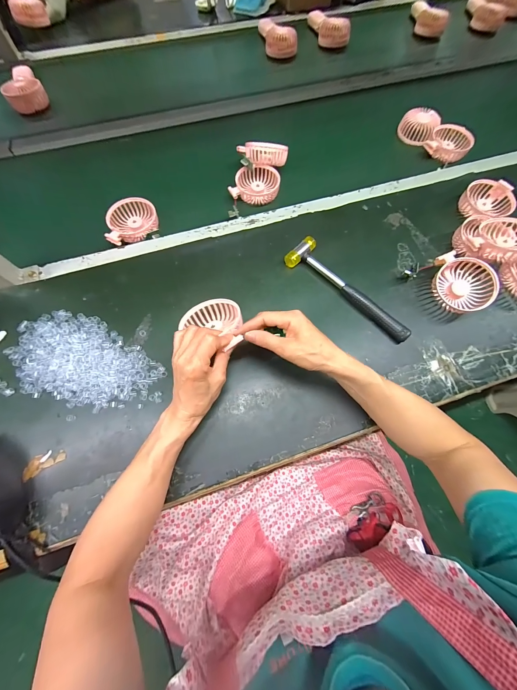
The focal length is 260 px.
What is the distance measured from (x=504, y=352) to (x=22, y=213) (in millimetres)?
995

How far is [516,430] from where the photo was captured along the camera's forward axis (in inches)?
39.37

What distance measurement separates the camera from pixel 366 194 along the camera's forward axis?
20.81 inches

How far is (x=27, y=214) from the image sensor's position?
583 millimetres

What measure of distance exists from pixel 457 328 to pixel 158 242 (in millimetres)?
551

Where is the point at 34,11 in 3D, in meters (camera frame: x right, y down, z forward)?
(-0.632, -0.941, 0.727)

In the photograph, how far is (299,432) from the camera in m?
0.373

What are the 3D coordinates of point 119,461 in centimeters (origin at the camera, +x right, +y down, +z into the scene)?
(-18.9, 15.7, 34.9)

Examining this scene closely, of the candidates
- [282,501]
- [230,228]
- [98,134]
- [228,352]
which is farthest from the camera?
[98,134]

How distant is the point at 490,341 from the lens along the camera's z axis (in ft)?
1.401

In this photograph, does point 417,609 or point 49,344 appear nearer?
point 417,609

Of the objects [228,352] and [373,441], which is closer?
[228,352]

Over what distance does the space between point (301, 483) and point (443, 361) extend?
0.320 m

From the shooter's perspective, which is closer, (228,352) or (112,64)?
(228,352)

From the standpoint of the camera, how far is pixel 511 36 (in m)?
0.873

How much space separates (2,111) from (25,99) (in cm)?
22.7

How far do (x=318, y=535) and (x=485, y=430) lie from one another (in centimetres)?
103.8

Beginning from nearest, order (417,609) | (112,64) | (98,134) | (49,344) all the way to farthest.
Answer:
(417,609) → (49,344) → (98,134) → (112,64)

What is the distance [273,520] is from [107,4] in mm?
1547

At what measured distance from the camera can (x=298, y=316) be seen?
320 millimetres

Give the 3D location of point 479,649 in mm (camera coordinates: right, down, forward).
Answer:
(146, 201, 170)

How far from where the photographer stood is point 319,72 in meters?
0.726

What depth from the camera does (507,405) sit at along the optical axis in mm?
1018
